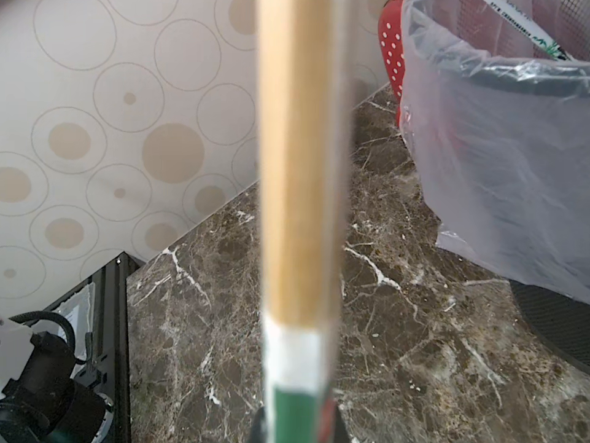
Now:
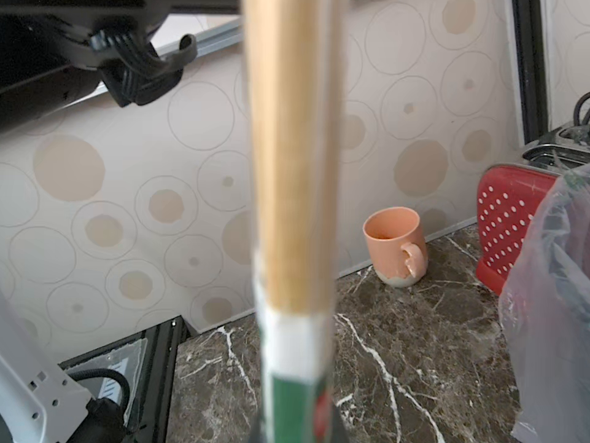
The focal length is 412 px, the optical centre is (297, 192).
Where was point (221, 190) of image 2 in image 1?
[126, 110]
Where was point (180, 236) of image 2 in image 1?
[97, 170]
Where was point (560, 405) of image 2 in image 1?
[447, 174]
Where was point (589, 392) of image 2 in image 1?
[461, 141]
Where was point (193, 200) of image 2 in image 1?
[98, 128]
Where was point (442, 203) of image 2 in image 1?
[359, 71]
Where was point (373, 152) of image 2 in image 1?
hidden
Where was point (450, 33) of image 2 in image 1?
out of view
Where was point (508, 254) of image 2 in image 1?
hidden
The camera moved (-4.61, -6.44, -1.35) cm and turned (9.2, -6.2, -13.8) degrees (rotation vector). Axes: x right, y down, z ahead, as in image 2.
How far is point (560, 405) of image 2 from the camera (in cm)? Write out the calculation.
Same point in image 1: (447, 174)
Lens distortion: small, but non-square pixels can throw off triangulation
Depth: about 24.1 cm
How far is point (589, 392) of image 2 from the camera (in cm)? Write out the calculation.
Same point in image 1: (461, 141)
Lens distortion: small, but non-square pixels can throw off triangulation
Depth: about 21.2 cm
